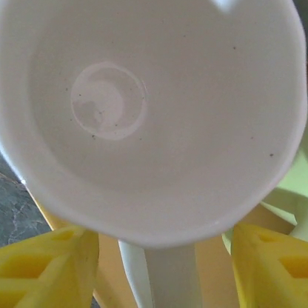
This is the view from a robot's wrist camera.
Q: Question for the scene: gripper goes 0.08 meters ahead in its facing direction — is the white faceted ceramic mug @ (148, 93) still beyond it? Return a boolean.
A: false
